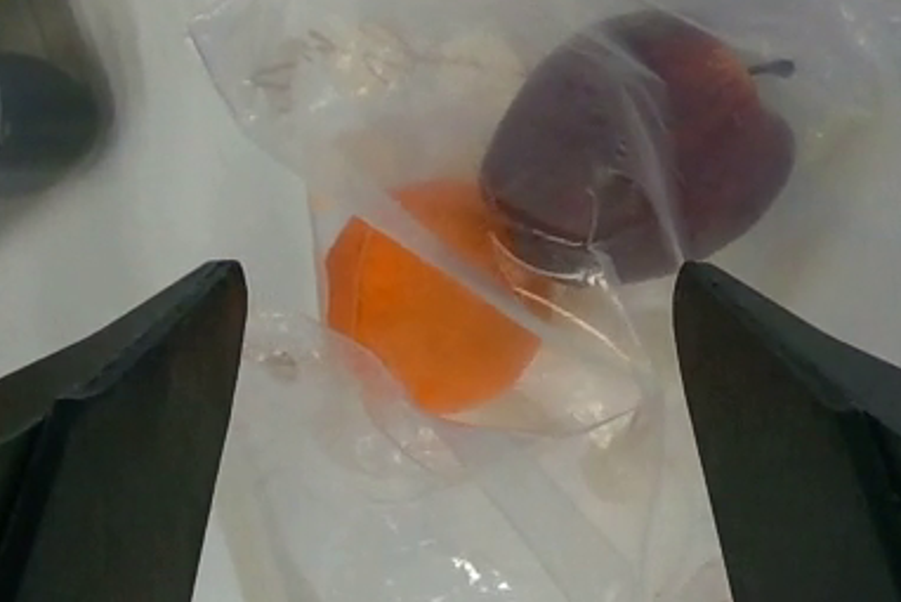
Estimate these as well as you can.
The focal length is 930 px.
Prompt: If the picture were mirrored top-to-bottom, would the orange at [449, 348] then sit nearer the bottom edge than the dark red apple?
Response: no

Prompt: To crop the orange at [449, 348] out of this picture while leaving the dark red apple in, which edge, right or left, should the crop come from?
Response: left

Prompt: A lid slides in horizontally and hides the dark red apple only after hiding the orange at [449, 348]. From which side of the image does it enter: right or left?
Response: left

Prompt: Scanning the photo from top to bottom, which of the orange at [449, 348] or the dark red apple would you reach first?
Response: the dark red apple

